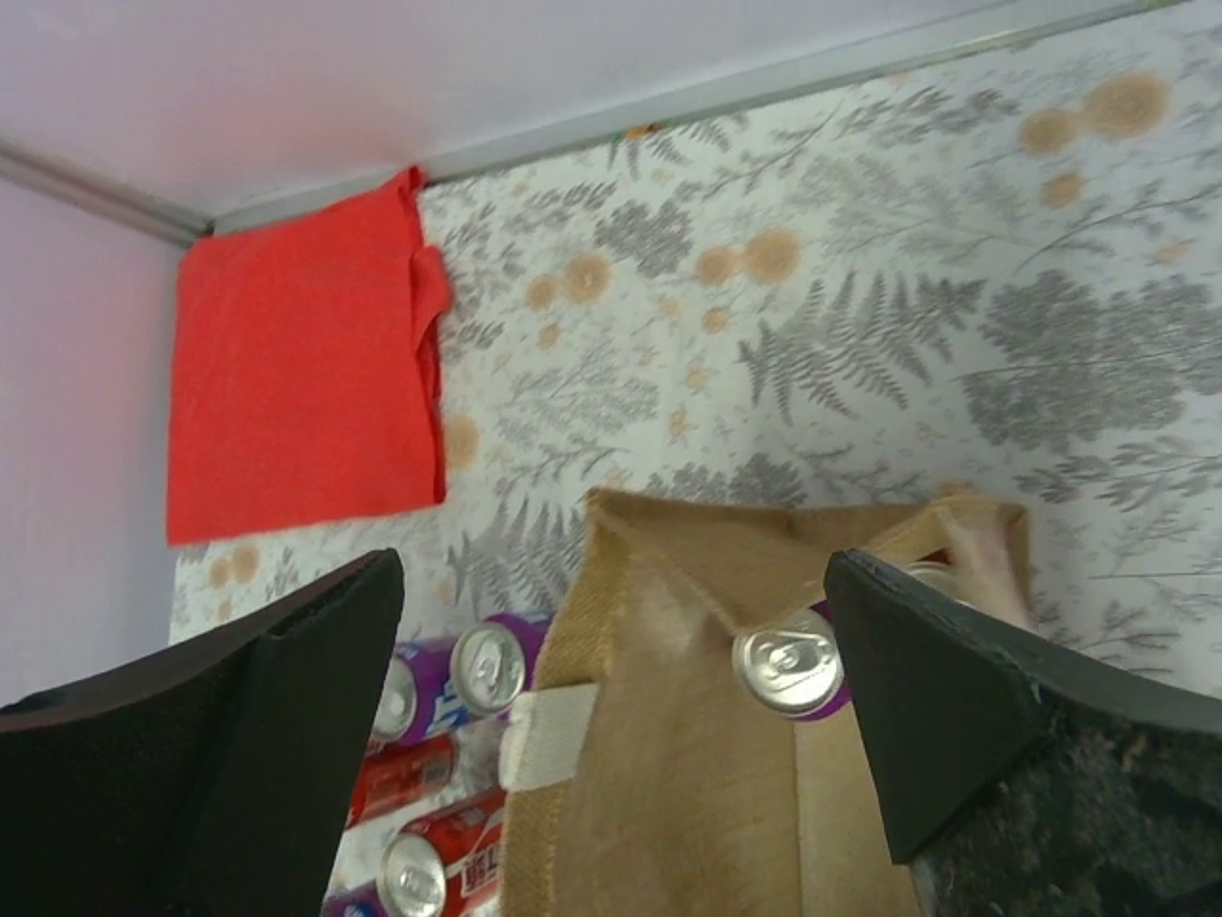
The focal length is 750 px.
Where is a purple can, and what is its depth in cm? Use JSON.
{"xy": [493, 658], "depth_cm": 44.3}
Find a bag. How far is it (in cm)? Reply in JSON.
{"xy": [697, 803], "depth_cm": 39.2}
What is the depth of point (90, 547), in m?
0.746
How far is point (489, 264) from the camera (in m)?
0.629
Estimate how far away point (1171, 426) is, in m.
0.395
